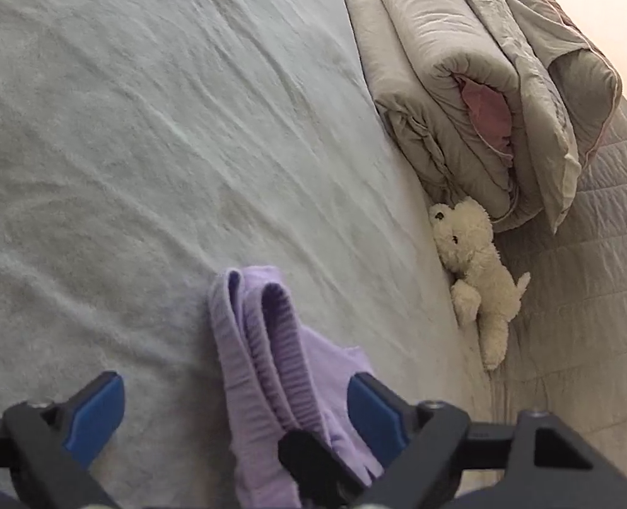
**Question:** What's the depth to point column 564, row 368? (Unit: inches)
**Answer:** 34.8 inches

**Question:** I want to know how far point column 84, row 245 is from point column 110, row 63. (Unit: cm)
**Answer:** 10.2 centimeters

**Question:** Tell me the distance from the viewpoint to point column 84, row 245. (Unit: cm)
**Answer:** 16.1 centimeters

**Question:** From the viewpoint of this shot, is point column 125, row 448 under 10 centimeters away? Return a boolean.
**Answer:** False

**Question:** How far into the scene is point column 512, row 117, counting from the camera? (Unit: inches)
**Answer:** 30.4 inches

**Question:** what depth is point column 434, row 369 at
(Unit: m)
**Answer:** 0.581 meters

